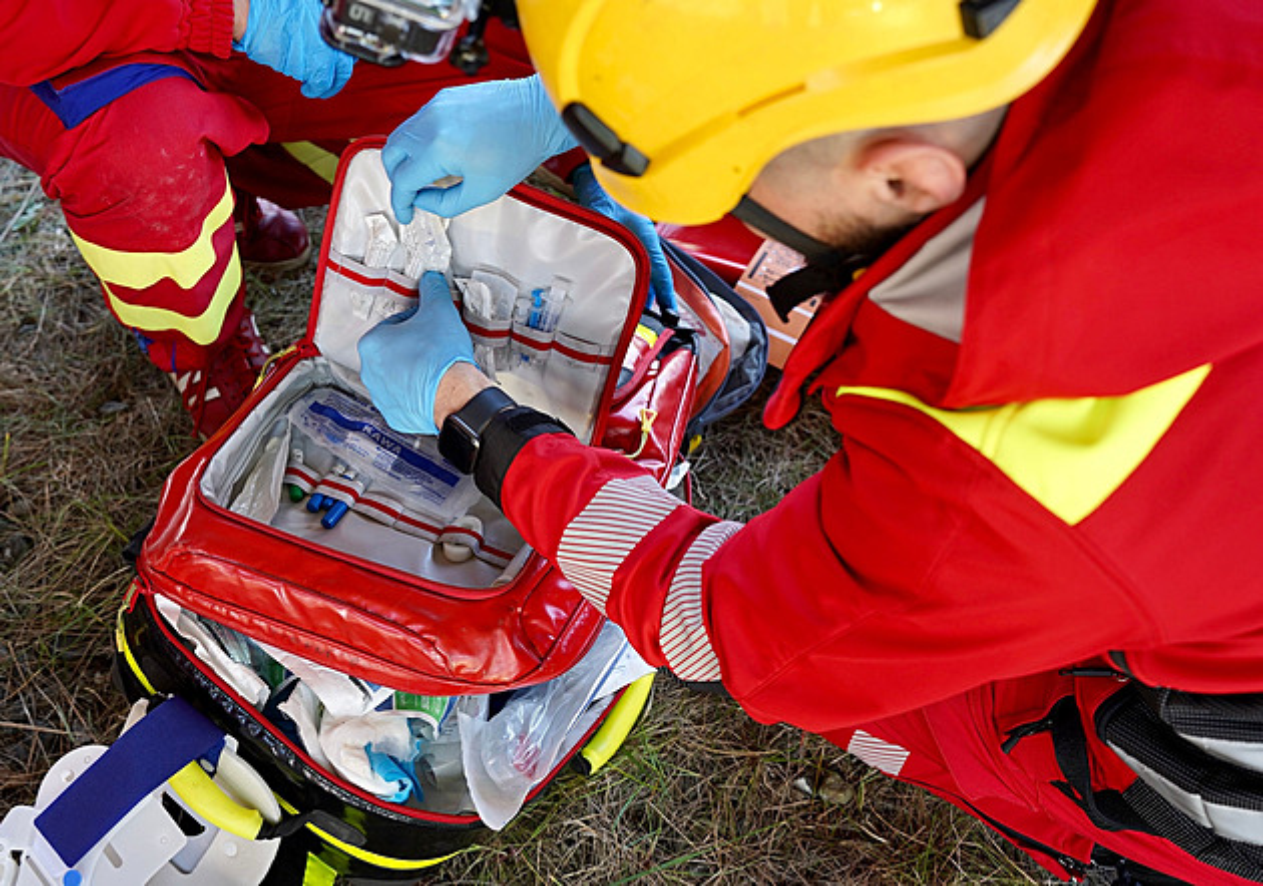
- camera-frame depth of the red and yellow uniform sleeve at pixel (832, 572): 1.14 metres
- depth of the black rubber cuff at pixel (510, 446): 1.33 metres
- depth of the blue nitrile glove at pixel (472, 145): 1.42 metres
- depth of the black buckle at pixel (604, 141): 1.09 metres
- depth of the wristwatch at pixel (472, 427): 1.36 metres
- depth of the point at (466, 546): 1.46 metres
